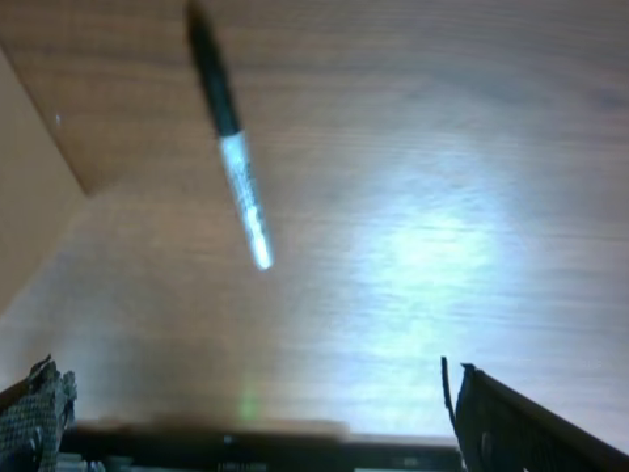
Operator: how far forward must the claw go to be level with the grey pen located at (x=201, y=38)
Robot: about 13.7 centimetres
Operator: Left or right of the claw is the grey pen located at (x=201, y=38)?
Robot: left
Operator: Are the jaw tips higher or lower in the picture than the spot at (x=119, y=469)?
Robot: higher
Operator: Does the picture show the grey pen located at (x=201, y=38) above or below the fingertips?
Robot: above
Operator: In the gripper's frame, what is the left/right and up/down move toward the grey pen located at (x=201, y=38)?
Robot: 2.8 centimetres left; 7.2 centimetres up
